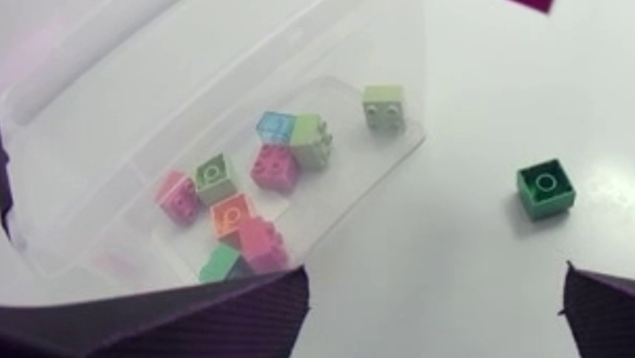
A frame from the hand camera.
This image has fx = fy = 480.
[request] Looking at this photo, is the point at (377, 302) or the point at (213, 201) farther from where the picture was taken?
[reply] the point at (377, 302)
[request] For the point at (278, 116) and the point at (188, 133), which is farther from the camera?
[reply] the point at (278, 116)
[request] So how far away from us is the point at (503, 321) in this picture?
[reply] 26.9 cm
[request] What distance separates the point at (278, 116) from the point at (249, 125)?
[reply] 1.9 cm
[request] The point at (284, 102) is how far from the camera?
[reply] 24.7 cm
